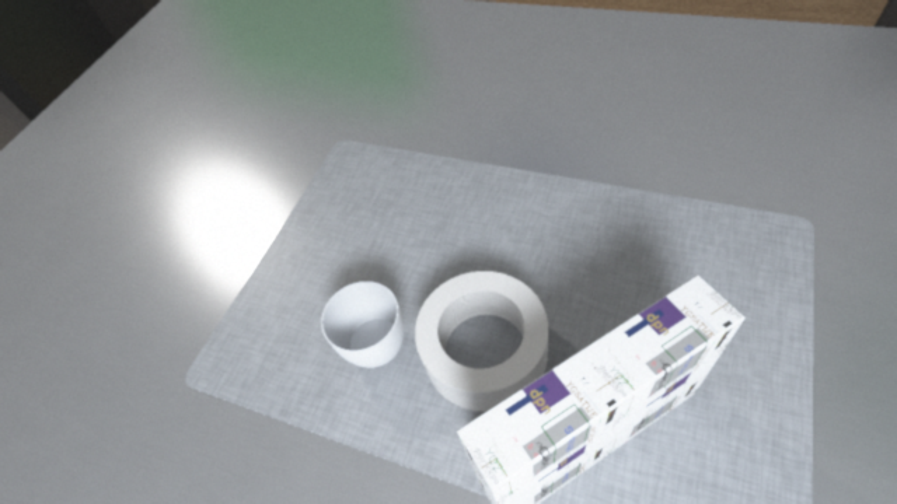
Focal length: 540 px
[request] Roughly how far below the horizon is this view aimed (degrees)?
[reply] 54
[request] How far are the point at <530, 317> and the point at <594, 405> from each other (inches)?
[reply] 5.8
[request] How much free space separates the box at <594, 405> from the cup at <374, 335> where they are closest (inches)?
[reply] 4.9
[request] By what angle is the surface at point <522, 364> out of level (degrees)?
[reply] 1
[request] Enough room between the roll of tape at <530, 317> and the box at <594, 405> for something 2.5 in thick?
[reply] nope
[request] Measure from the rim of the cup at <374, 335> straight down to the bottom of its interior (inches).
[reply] 2.2
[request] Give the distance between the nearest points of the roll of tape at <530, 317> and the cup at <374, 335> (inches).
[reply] 0.6
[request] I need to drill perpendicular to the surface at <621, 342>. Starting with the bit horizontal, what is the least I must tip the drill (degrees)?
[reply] 90
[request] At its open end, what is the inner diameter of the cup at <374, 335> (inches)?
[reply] 2.7
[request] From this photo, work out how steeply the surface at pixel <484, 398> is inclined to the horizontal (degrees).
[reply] 89
